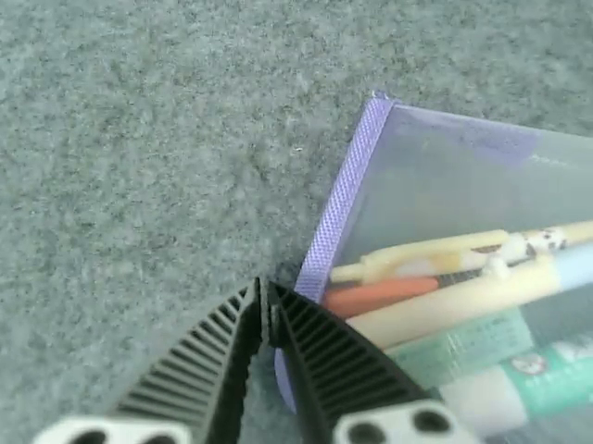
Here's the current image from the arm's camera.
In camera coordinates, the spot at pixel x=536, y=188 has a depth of 0.164 m.
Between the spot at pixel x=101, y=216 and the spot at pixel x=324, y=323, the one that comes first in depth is the spot at pixel x=324, y=323.
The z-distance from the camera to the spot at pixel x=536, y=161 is 0.168 m.
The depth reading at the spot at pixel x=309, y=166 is 0.180 m.
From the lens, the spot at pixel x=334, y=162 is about 0.181 m away.
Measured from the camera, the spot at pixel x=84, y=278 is 0.163 m away.
